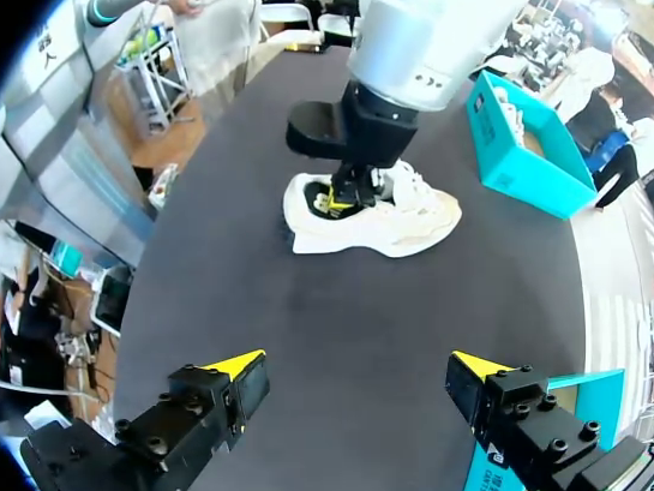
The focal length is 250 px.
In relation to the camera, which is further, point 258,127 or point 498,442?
point 258,127

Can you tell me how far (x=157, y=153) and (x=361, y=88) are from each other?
197.9 cm

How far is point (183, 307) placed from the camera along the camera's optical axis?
356mm

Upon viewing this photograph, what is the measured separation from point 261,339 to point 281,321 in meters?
0.041

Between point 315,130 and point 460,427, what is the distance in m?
0.452

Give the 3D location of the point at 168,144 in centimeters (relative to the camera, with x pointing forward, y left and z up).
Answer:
(156.1, 124.0, 78.6)

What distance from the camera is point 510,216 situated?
17.49 inches

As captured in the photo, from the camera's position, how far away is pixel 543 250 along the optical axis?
1.355 feet

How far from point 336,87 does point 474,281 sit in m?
0.596

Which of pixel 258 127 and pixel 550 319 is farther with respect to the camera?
pixel 258 127

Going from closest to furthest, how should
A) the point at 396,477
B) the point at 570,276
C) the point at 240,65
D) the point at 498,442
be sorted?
the point at 498,442
the point at 396,477
the point at 570,276
the point at 240,65

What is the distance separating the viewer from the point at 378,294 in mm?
373

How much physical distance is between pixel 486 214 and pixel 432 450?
1.499 ft

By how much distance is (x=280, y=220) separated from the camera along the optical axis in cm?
42.2

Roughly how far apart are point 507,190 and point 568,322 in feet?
1.113

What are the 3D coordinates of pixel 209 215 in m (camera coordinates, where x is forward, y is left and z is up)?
(0.426, 0.216, 0.057)

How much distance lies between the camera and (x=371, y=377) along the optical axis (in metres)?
0.322

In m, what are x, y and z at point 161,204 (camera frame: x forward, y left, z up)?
(0.878, 0.691, 0.179)

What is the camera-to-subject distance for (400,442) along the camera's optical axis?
0.909 feet

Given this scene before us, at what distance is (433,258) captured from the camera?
0.399m

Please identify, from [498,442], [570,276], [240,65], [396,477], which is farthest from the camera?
[240,65]

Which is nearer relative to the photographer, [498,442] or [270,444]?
[498,442]

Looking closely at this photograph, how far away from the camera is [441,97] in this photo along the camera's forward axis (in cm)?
15.9
